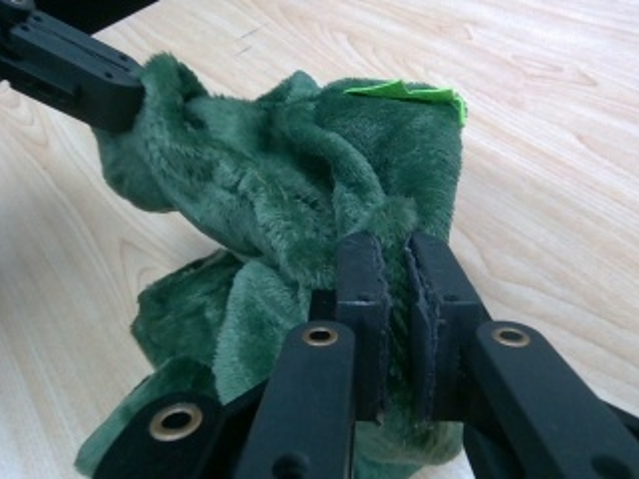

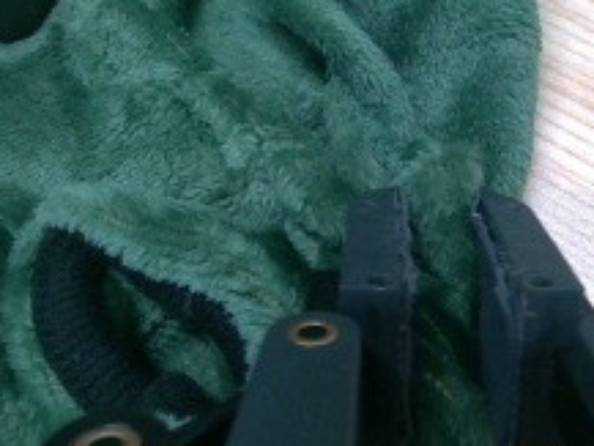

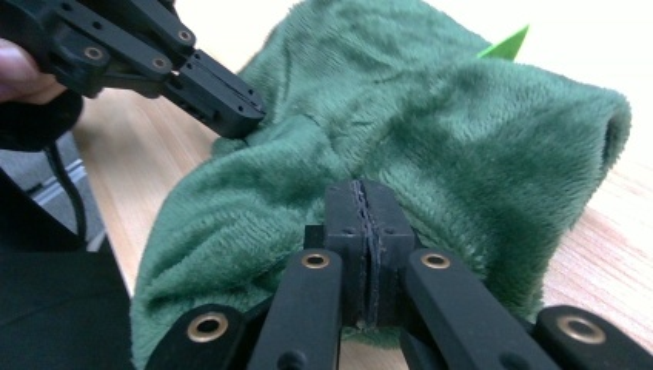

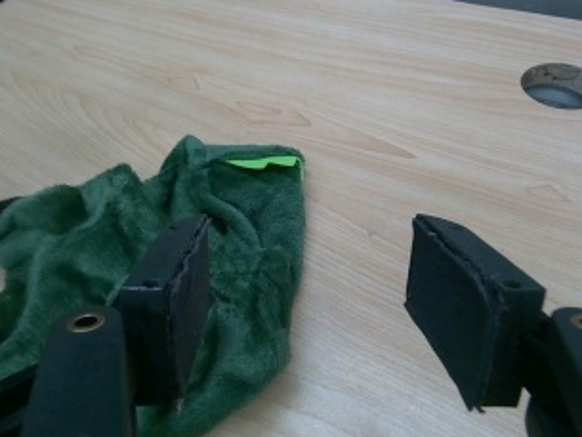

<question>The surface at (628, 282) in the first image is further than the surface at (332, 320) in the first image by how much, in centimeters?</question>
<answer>10.7 cm</answer>
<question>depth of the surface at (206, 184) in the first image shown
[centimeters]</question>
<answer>13.7 cm</answer>
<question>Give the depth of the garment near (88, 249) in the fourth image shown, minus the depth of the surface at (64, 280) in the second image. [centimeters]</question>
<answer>11.4 cm</answer>
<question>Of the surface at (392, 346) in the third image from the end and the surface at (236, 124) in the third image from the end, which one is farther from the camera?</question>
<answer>The surface at (236, 124) in the third image from the end</answer>
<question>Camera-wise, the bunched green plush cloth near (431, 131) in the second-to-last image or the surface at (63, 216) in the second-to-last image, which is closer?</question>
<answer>The bunched green plush cloth near (431, 131) in the second-to-last image</answer>
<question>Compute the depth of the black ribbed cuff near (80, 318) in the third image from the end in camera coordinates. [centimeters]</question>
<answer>9.1 cm</answer>
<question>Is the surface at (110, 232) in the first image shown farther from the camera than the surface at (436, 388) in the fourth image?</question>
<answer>Yes</answer>
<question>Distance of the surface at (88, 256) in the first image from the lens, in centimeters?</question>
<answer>27.0 cm</answer>
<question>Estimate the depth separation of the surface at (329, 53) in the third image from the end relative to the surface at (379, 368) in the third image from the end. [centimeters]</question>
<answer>3.1 cm</answer>
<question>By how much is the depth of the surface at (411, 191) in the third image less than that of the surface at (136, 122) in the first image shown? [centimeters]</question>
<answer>4.1 cm</answer>
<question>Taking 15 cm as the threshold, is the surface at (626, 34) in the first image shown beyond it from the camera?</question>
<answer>Yes</answer>
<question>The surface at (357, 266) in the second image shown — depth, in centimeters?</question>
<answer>7.5 cm</answer>
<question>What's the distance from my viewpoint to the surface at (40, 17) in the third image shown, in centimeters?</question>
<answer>11.6 cm</answer>
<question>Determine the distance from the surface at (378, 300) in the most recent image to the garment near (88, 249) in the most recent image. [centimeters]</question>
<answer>14.8 cm</answer>
